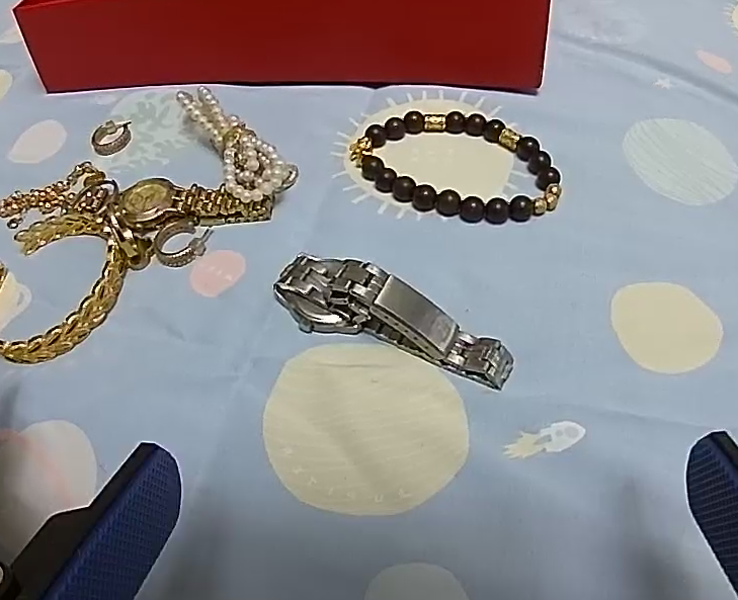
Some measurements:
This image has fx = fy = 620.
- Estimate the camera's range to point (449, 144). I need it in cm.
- around 22.4 centimeters
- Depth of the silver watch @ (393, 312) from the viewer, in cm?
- around 16.3 centimeters
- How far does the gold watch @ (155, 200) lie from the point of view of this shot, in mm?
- around 210 millimeters
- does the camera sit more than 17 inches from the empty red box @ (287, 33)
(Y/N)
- N
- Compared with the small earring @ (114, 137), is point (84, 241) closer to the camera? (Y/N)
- Y
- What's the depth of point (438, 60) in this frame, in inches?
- around 9.2 inches
